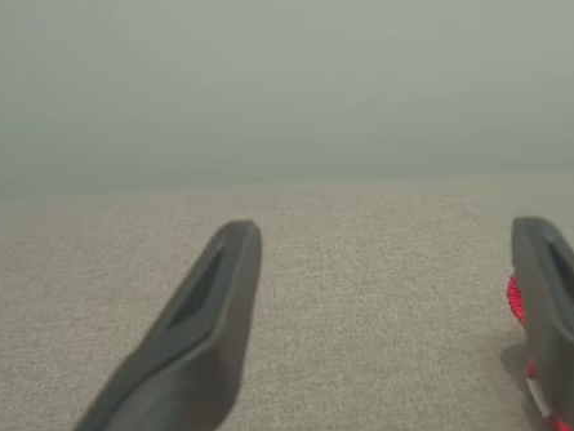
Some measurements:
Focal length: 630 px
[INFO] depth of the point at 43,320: 13.3 inches
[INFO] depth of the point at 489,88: 29.7 inches
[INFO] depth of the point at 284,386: 11.2 inches
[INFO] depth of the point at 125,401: 2.9 inches
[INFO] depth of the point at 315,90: 29.6 inches
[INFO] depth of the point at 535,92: 29.9 inches
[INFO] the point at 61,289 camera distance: 14.3 inches
